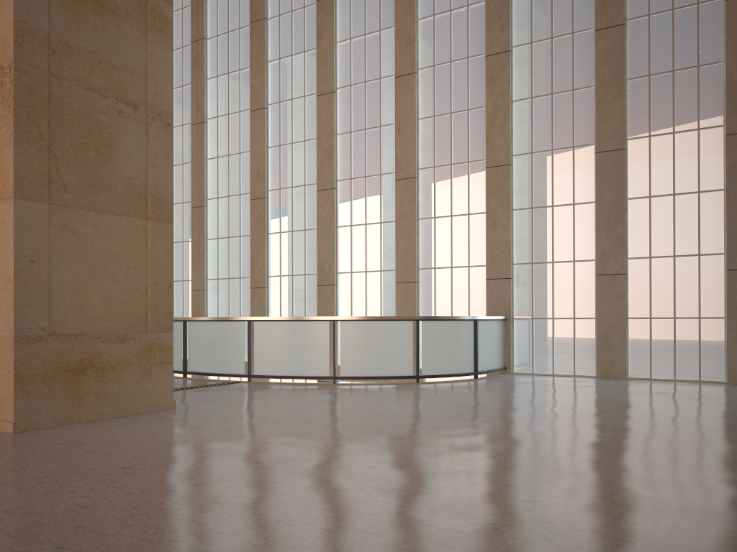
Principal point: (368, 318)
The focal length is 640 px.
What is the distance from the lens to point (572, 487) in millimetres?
6345

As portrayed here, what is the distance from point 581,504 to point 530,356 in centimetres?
1391

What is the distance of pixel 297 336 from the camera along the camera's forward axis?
16687 millimetres

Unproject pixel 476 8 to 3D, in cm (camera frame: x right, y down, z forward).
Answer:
(345, -987, 2029)

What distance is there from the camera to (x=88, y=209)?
418 inches

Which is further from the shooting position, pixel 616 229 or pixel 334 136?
pixel 334 136

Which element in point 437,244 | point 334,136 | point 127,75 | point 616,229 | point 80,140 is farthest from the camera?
point 334,136

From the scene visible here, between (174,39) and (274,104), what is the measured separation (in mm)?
6832

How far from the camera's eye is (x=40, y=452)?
8.12 m

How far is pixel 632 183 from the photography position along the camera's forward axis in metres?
17.8

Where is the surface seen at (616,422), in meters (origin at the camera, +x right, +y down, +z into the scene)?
(4.03, 1.70, 10.36)

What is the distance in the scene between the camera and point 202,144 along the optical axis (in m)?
26.6

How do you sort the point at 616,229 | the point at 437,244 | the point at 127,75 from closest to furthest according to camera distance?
the point at 127,75 → the point at 616,229 → the point at 437,244

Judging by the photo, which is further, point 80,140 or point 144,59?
point 144,59

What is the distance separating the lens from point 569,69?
18.7 metres

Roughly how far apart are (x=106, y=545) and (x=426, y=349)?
41.3ft

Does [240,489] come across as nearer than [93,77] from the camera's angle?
Yes

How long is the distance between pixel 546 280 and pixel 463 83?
699 cm

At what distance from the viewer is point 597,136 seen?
1818cm

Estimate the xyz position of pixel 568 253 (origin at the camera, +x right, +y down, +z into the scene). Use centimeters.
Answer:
(588, -190, 1876)

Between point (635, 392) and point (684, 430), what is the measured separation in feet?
16.8

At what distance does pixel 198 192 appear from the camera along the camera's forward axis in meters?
26.7

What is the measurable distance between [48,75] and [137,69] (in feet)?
5.87
